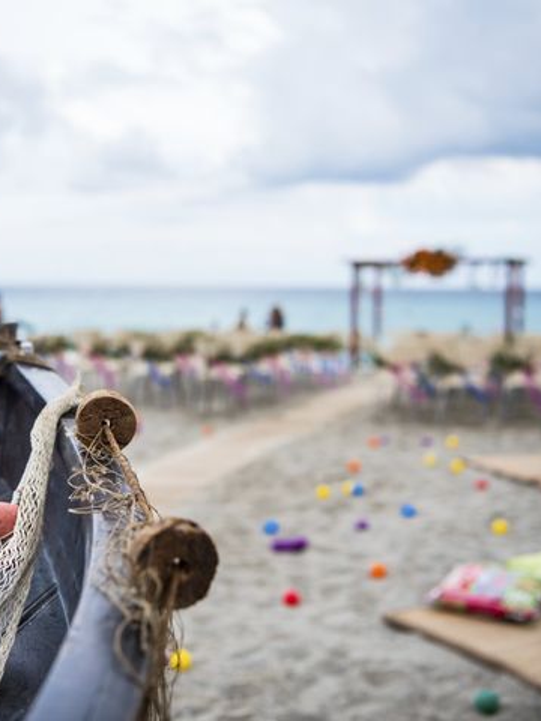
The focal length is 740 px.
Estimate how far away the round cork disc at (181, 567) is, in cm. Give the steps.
Edge pixels: (142, 526), (205, 597)
Physical span ≈ 13.6 cm
Apparent span = √((205 − 142)² + (597 − 526)²) = 95 px
Distance = focal length × physical span / apparent span = 740 × 13.6 / 95 = 105.9 cm
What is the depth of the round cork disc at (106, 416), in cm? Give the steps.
Edge pixels: (74, 419), (137, 419)
Physical span ≈ 15.5 cm
Apparent span = 137 − 74 = 63 px
Distance = focal length × physical span / apparent span = 740 × 15.5 / 63 = 182.1 cm
